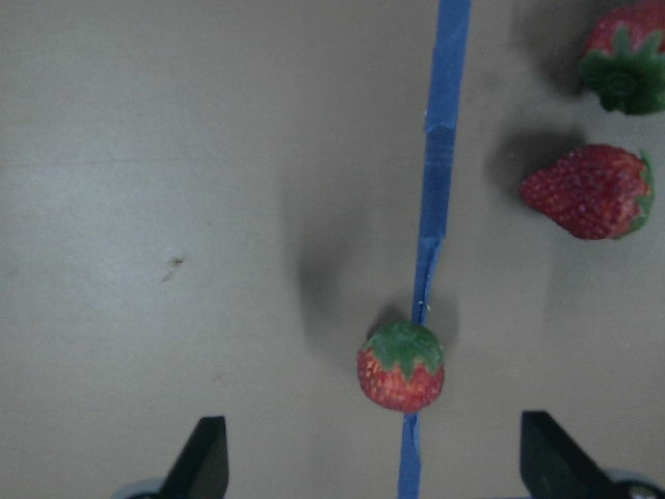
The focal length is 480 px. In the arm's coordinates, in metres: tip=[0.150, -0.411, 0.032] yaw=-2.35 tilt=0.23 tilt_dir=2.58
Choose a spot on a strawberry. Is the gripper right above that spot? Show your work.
Strawberry: at (400, 359)
Spot straight below the gripper: (366, 400)
Error right in the image ≈ 0.011 m
Error up in the image ≈ 0.018 m
Image right, in the arm's axes = (cos(yaw), sin(yaw)) = (cos(-2.35), sin(-2.35)) = (-0.703, -0.711)
Image up, in the arm's axes = (-sin(yaw), cos(yaw)) = (0.711, -0.703)
Move = error right * image right + error up * image up = 0.011 * (-0.703, -0.711) + 0.018 * (0.711, -0.703) = (0.005, -0.020) m
Target = tip + move = (0.150, -0.411) + (0.005, -0.020) = (0.155, -0.431) m
Length of the move = sqrt(0.005^2 + (-0.020)^2) = 0.021 m
Lined up (within 0.02 m)? 0.021 >= 0.02, so no
